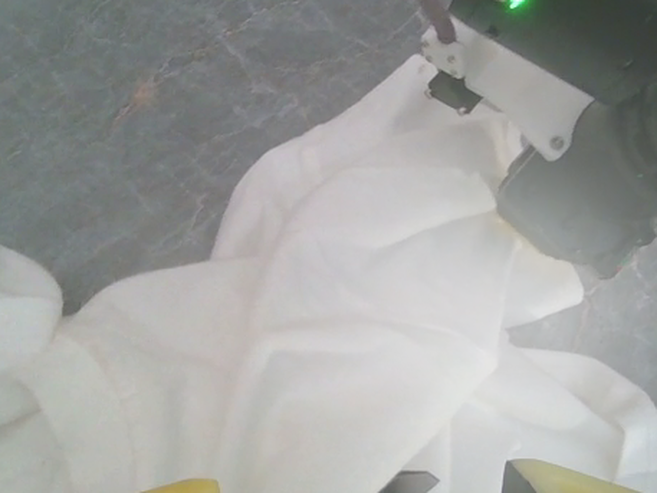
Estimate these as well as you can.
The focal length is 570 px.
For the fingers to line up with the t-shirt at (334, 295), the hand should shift 0.011 m left.
